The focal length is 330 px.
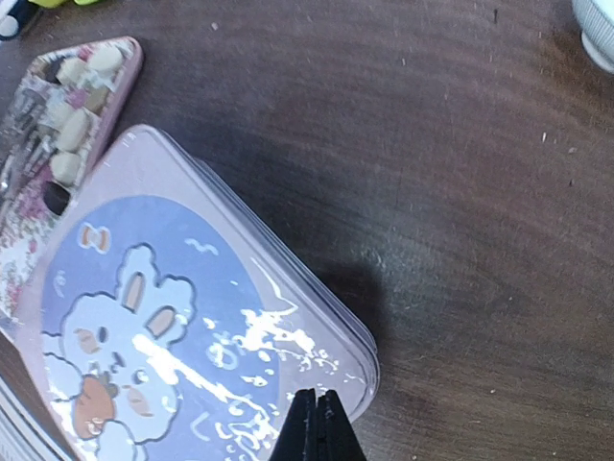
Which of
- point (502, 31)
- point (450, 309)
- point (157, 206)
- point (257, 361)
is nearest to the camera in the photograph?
point (257, 361)

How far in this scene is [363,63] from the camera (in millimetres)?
199

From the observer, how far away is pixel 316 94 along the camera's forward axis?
20.1 cm

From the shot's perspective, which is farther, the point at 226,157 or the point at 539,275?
the point at 226,157

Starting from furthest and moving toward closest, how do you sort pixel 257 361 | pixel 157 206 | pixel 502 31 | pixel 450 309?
1. pixel 502 31
2. pixel 450 309
3. pixel 157 206
4. pixel 257 361

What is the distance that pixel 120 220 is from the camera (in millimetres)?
148

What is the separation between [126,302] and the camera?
142 mm

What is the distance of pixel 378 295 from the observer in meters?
0.173

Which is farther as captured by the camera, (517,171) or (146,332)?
(517,171)

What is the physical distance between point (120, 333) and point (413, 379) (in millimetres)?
158

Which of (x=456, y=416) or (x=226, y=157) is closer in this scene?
(x=456, y=416)

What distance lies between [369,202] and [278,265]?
7.9 cm

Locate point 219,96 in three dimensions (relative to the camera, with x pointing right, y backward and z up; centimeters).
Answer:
(-6.6, -21.5, 9.5)

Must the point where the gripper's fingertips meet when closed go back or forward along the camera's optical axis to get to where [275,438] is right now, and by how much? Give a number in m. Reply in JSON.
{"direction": "forward", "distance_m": 0.024}

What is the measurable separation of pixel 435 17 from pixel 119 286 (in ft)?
0.892

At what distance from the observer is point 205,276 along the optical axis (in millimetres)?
134

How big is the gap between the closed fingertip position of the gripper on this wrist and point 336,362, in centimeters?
2.5

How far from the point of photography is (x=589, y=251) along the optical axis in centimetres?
15.2

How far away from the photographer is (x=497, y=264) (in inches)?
6.44

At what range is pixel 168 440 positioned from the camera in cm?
12.5

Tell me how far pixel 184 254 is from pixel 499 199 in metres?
0.172

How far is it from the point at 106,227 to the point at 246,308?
0.303 ft

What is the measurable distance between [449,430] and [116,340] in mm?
190

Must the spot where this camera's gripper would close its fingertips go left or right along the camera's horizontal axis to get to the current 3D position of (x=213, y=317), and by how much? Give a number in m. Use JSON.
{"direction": "left", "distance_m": 0.043}

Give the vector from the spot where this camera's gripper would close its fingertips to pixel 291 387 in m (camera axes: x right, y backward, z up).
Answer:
(-0.010, -0.026, -0.008)

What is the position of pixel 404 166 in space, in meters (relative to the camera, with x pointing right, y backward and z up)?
(0.054, -0.183, 0.036)

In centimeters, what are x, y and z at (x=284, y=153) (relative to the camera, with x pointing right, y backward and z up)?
(-1.7, -19.7, 4.6)
